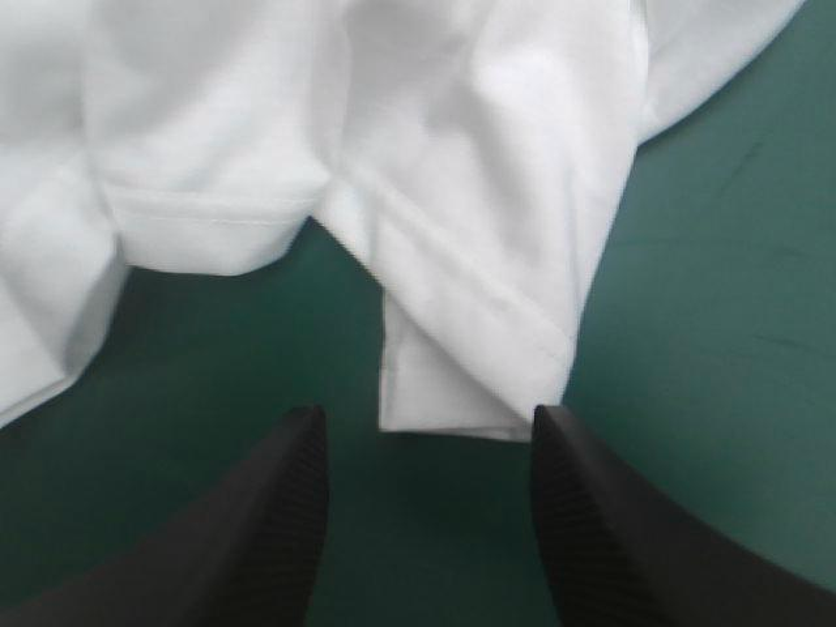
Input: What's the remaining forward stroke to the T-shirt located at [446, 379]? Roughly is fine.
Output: 0.05 m.
